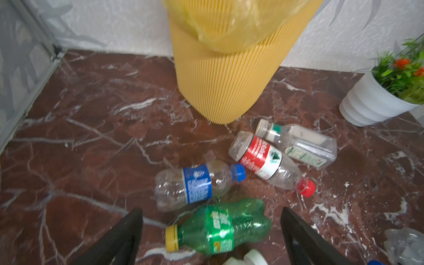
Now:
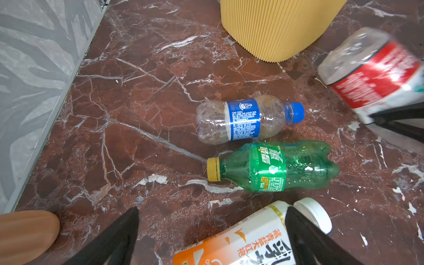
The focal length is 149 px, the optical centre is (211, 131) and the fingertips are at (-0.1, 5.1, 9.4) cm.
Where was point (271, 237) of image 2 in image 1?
out of view
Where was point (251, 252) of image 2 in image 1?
out of view
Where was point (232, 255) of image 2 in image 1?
out of view
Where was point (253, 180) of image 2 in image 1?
[207, 245]
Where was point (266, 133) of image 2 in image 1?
[217, 194]
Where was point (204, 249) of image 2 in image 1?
out of view
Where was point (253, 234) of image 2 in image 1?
out of view
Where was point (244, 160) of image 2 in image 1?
[199, 226]
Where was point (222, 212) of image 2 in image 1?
out of view
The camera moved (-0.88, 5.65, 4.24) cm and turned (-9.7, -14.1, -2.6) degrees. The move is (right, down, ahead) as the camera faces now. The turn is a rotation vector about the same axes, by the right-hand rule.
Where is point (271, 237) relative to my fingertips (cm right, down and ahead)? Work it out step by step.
Match in image 1: out of view, so can't triangulate
Depth: about 16.0 cm
Right of the camera: about 6.5 cm
Down from the camera: about 10.6 cm
From the fingertips = (right, down, depth) - fingertips = (6.5, 10.6, 16.0) - (-0.1, 5.1, 9.4) = (6.6, 5.5, 6.6) cm
Between the fingers? no
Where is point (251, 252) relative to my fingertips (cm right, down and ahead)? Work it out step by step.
Match in image 1: out of view, so can't triangulate
Depth: about 15.7 cm
Right of the camera: about 4.2 cm
Down from the camera: about 11.9 cm
From the fingertips = (right, down, depth) - fingertips = (4.2, 11.9, 15.7) - (-0.1, 5.1, 9.4) = (4.3, 6.8, 6.3) cm
Between the fingers? no
